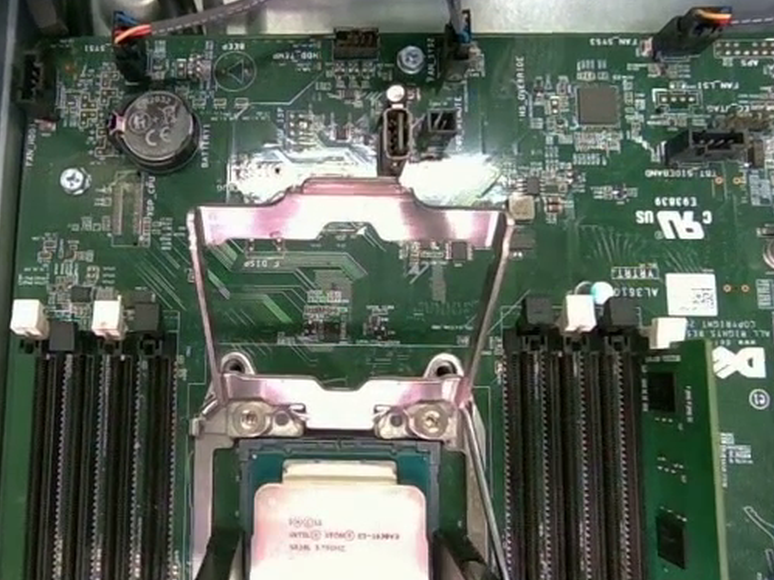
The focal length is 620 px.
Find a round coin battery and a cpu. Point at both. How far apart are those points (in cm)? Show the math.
Round coin battery: at (155, 126), depth ~ 16.9 cm
Cpu: at (340, 542), depth ~ 15.0 cm
Gap in the image plane ~ 11.8 cm
Depth gap = 16.9 - 15.0 = 1.9 cm
Distance = sqrt(gap in the image plane**2 + depth gap**2) = sqrt(11.8**2 + 1.9**2) = 12.0 cm
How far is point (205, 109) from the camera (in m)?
0.174
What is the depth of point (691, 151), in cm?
16.0
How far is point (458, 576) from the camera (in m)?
0.122
